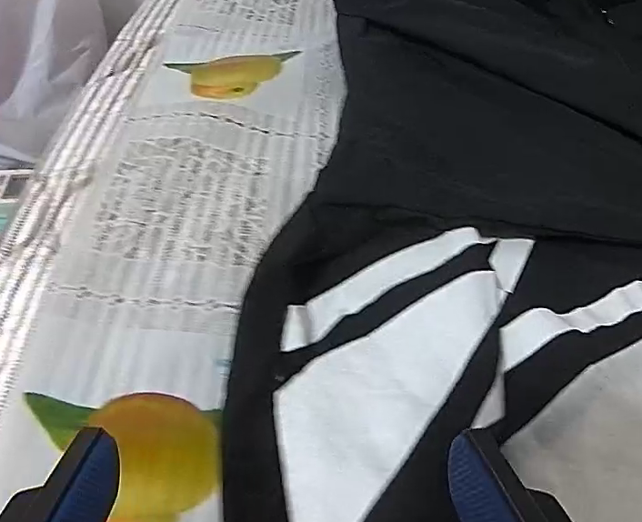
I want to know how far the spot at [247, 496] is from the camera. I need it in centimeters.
15 cm
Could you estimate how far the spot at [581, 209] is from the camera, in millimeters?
273 mm
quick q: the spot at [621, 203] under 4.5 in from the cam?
no
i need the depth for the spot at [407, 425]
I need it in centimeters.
17 cm
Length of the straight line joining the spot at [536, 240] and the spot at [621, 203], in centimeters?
7 cm
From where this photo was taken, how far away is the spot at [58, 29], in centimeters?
44 cm
